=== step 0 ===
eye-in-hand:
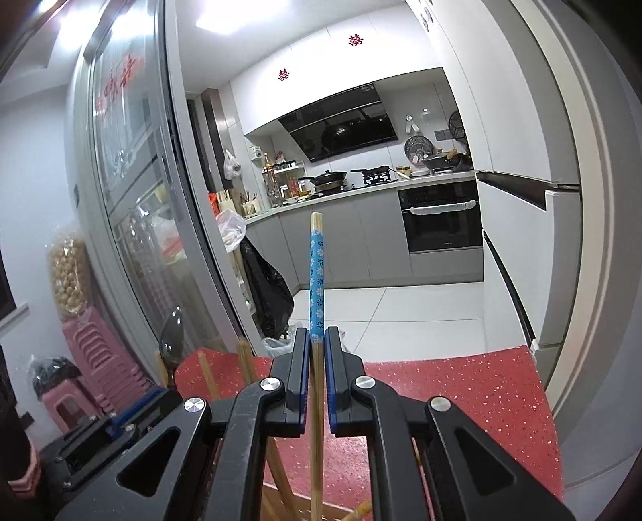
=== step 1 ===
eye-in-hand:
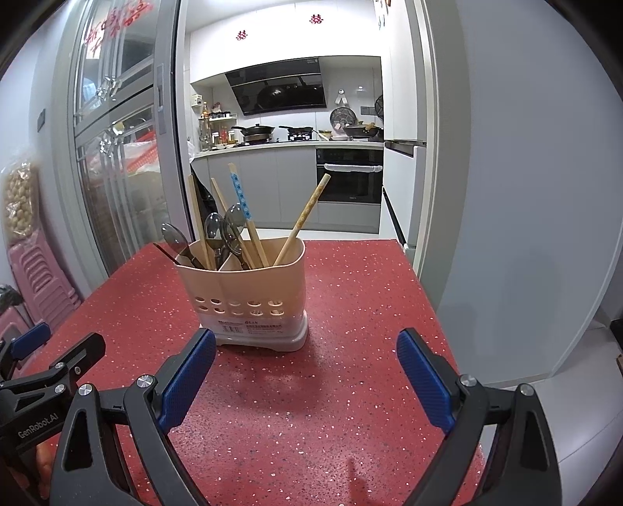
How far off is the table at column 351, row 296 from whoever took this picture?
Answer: ~40 centimetres
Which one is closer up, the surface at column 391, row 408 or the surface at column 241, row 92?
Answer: The surface at column 391, row 408
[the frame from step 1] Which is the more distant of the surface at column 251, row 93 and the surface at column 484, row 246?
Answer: The surface at column 251, row 93
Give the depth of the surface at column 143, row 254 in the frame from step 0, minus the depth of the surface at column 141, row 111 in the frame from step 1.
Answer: 18 centimetres
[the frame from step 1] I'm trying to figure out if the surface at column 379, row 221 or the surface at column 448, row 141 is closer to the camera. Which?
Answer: The surface at column 448, row 141
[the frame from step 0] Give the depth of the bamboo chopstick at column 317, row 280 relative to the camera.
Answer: ~15 centimetres
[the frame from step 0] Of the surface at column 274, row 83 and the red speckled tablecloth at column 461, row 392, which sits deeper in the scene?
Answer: The surface at column 274, row 83
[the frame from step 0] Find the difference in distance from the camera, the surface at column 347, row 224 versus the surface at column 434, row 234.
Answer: ~29 centimetres
